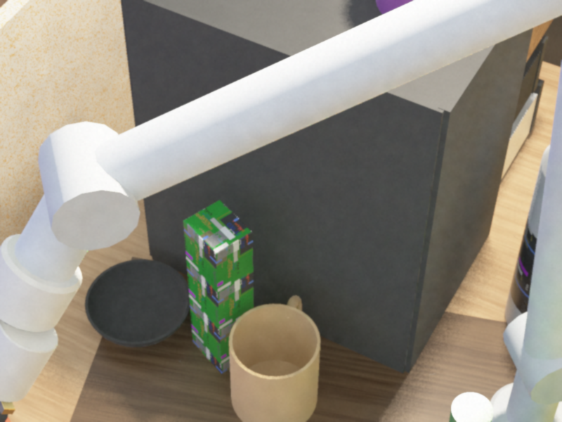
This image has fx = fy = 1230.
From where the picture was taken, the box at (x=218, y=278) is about 1.14 metres away.
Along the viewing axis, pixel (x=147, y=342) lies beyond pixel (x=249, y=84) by 0.44 metres.
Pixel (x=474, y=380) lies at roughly 1.26 metres from the camera.
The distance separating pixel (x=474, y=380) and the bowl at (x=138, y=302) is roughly 0.36 metres.
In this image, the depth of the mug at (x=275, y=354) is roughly 1.26 metres.
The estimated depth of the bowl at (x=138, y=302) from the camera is 1.31 metres.
